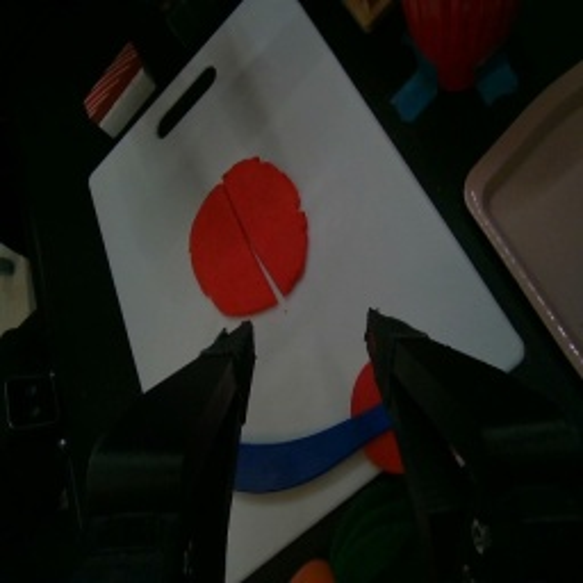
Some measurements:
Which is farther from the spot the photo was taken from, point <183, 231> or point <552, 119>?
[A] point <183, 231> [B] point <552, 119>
A

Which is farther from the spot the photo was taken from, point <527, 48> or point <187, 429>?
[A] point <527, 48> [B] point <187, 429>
A

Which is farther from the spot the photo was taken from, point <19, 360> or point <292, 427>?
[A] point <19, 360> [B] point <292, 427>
A

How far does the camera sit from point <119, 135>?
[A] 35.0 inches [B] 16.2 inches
B

